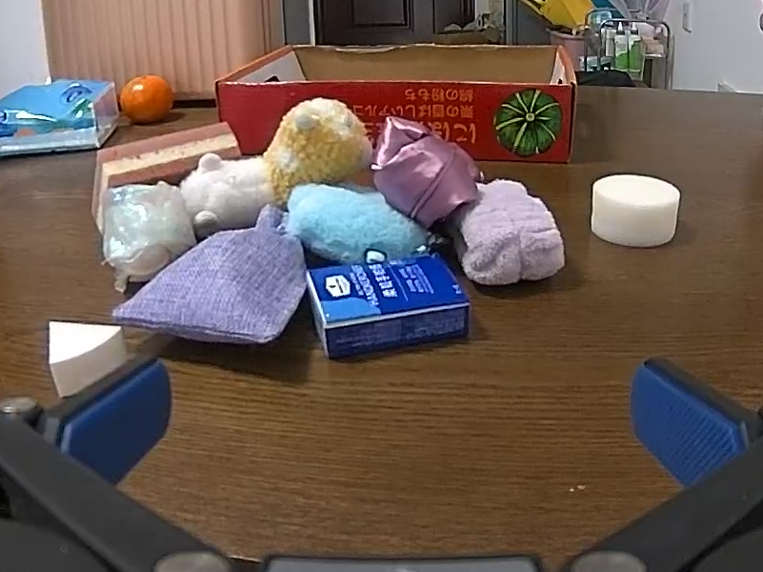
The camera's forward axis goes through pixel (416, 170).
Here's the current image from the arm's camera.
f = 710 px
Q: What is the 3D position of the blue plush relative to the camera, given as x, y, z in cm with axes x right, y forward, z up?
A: (-3.3, 40.1, -1.5)
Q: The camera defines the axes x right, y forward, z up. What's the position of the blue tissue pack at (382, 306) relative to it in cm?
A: (-1.1, 34.3, -5.3)
